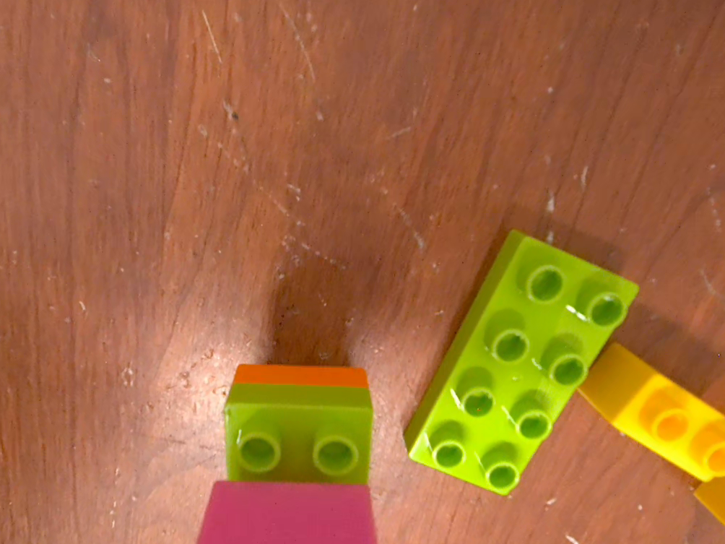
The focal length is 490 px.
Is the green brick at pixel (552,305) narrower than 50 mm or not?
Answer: yep
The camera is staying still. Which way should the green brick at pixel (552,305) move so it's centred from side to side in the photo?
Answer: left
